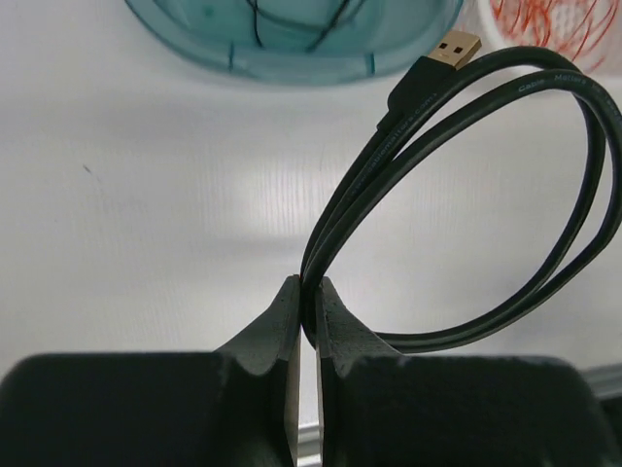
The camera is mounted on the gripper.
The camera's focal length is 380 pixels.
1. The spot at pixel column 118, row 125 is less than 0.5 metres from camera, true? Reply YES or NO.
YES
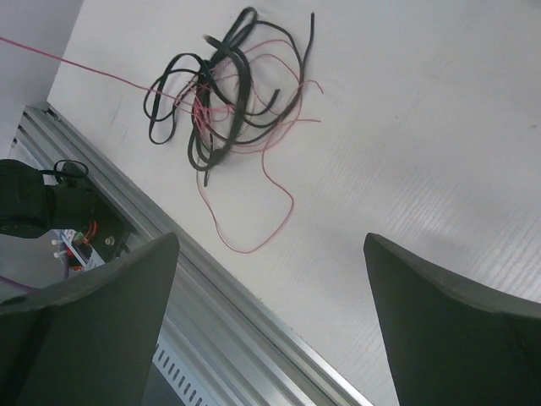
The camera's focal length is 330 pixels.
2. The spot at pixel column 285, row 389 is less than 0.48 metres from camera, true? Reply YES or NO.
YES
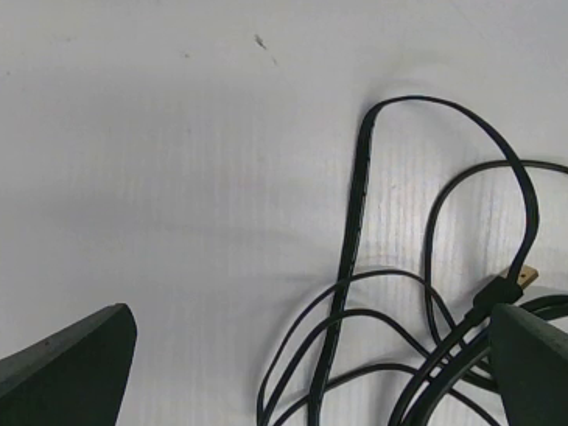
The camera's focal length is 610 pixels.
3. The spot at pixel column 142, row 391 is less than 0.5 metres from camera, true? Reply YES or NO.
YES
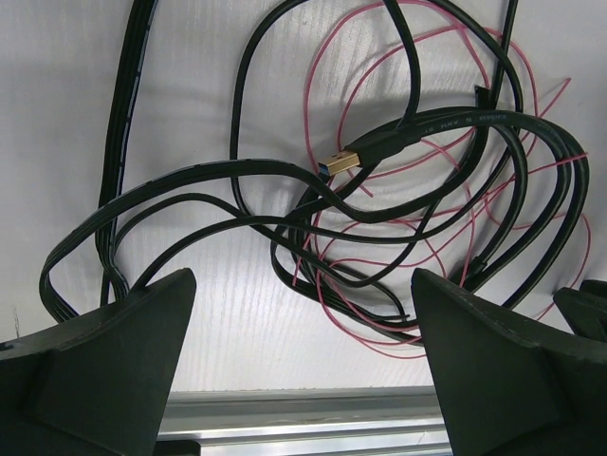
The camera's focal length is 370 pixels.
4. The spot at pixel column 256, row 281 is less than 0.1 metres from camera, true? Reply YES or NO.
NO
